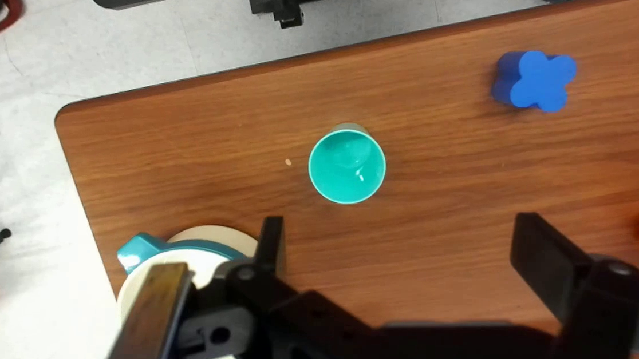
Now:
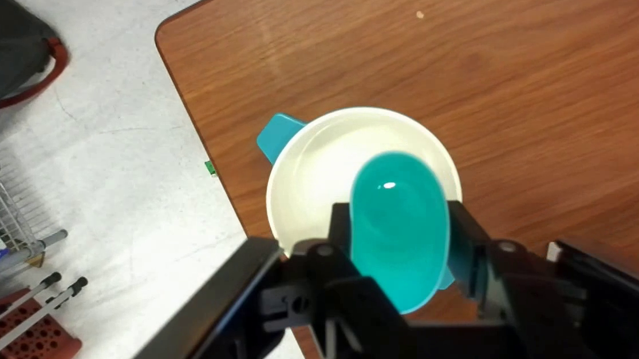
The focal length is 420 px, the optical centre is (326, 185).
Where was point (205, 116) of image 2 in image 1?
[91, 199]
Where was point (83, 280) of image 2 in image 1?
[7, 232]
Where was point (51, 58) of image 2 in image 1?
[5, 6]
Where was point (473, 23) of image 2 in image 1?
hidden
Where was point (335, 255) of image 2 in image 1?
on the gripper
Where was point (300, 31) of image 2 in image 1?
[184, 150]
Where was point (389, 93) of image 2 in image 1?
[253, 218]
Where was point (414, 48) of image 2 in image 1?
[279, 187]
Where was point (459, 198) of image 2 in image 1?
hidden
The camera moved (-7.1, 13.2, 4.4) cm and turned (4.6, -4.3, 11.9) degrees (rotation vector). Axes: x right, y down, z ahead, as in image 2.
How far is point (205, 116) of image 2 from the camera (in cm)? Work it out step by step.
Match in image 1: (91, 199)
Lens distortion: small
Corrected for the turn = (91, 199) rotated by (-4.6, 4.3, -11.9) degrees = (139, 275)
Disparity in y = 275 - 116 = 159 px
Pixels from centre = 275 - 185 = 90 px
Depth = (focal length * move down - pixels from centre * move ahead) / disparity = (420 * 13.2 - 90 * 4.4) / 159 = (5544 - 396) / 159 = 5148 / 159 = 32.4 cm
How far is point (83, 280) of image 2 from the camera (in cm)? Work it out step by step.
Match in image 1: (7, 232)
Lens distortion: small
Corrected for the turn = (7, 232) rotated by (-4.6, 4.3, -11.9) degrees = (68, 323)
Disparity in y = 323 - 280 = 43 px
Pixels from centre = 323 - 185 = 138 px
Depth = (focal length * move down - pixels from centre * move ahead) / disparity = (420 * 13.2 - 138 * 4.4) / 43 = (5544 - 607.2) / 43 = 4936.8 / 43 = 114.8 cm
